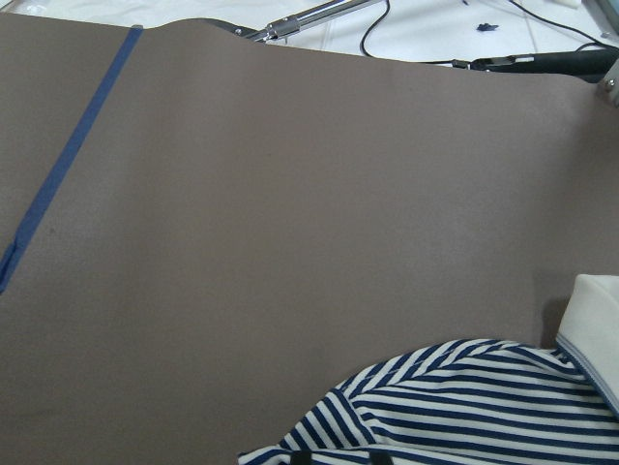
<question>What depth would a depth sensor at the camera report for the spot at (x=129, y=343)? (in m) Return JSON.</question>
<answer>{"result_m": 0.216}</answer>
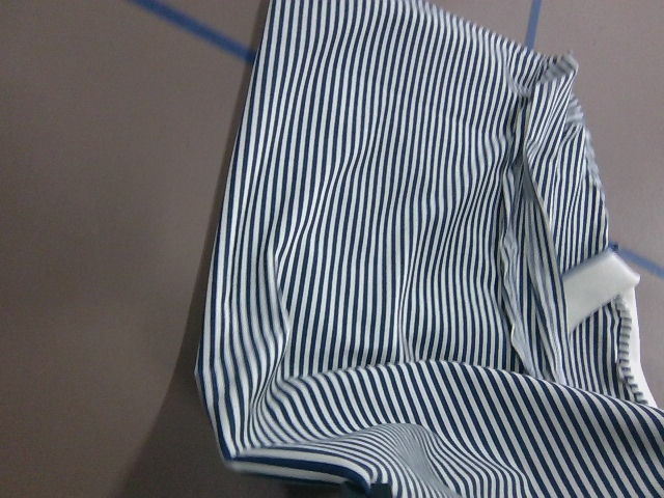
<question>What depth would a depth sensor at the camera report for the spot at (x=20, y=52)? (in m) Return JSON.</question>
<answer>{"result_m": 0.276}</answer>
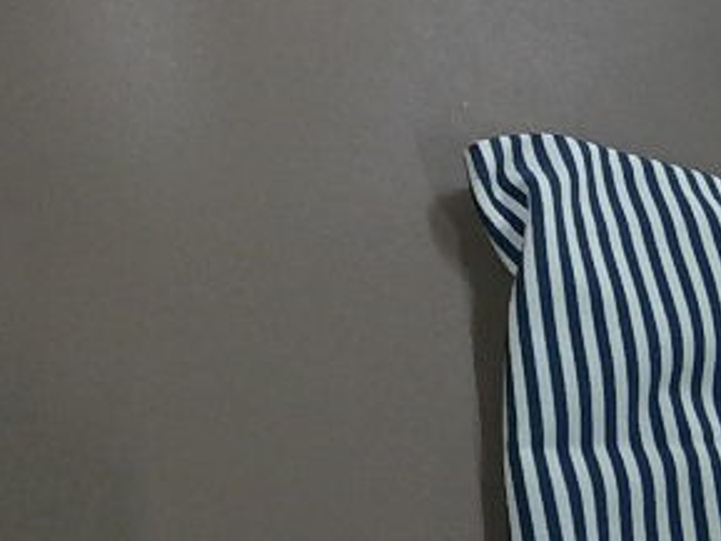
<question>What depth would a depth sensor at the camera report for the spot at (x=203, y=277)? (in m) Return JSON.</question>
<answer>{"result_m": 0.290}</answer>
